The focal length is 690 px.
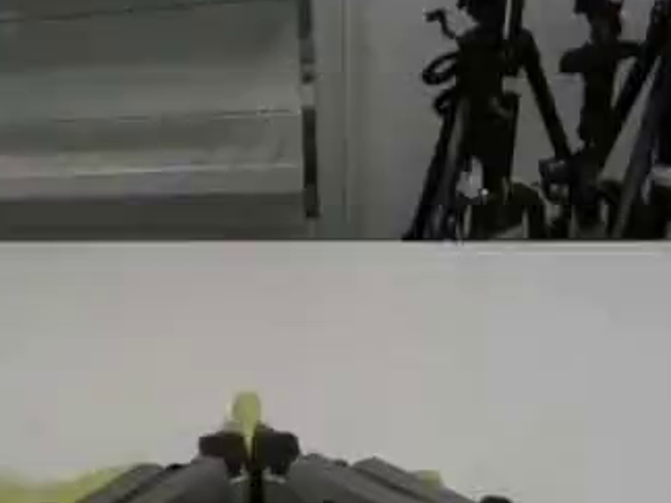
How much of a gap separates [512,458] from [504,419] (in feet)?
0.093

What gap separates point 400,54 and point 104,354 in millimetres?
1140

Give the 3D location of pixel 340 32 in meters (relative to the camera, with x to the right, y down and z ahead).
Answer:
(0.004, -0.395, 1.286)

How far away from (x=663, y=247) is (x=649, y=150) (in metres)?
0.605

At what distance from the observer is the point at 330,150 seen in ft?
4.447

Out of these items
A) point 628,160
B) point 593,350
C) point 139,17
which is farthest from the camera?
point 139,17

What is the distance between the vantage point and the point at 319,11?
50.21 inches

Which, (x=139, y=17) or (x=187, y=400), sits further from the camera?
(x=139, y=17)

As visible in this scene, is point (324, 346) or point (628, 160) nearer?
point (324, 346)

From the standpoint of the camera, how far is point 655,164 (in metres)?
1.147

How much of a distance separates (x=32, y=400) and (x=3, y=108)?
4.008 feet

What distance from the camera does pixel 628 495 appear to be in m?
0.283

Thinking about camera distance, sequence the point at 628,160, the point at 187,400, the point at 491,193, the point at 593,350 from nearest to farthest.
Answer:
the point at 187,400, the point at 593,350, the point at 491,193, the point at 628,160

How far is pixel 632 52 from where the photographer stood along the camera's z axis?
1.011 metres

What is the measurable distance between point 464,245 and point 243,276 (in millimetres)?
169

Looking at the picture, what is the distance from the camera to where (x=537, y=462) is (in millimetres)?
302

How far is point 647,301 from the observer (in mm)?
441

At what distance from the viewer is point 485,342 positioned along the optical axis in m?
0.399

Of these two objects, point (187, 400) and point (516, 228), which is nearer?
point (187, 400)

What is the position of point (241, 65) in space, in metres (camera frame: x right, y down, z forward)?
(-0.181, -0.348, 1.303)

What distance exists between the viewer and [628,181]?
3.524 feet

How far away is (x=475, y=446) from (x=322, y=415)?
0.072 meters

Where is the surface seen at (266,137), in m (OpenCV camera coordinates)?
(-0.121, -0.192, 1.178)
